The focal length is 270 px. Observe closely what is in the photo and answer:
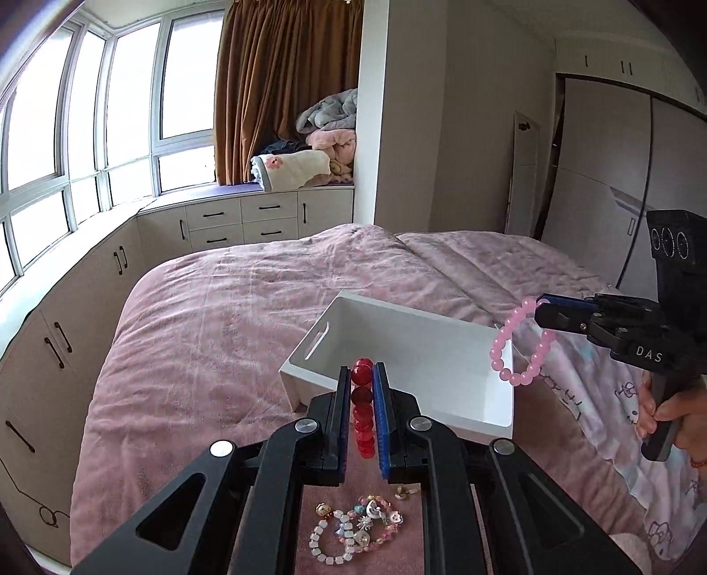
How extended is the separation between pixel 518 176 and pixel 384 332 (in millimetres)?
2101

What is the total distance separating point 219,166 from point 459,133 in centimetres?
171.2

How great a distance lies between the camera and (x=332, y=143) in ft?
4.910

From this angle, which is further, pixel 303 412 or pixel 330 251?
pixel 330 251

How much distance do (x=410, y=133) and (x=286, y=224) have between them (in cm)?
93.1

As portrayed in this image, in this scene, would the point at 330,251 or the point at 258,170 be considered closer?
the point at 330,251

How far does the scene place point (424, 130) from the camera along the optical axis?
49.22 inches

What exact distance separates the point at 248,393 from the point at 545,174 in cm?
275.0

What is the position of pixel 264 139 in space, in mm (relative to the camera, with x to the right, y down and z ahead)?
(-653, -1184, 1597)

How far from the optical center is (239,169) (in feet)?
5.544

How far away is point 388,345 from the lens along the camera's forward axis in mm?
463

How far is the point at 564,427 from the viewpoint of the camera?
30.3cm

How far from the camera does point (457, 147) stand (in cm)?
147.2

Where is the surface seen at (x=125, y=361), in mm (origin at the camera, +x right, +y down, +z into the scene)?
(-448, 109, 378)

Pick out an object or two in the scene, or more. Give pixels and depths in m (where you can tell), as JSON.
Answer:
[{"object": "red bead bracelet", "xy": [363, 412]}, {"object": "white box", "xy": [442, 354], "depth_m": 0.429}, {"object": "pink bracelet", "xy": [522, 350]}, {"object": "white bead bracelet", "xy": [327, 542]}, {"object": "pink bedspread", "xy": [221, 332], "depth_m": 0.480}]

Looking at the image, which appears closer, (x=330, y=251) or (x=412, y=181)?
(x=330, y=251)

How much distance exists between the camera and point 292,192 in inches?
60.47

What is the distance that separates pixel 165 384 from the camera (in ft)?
1.180
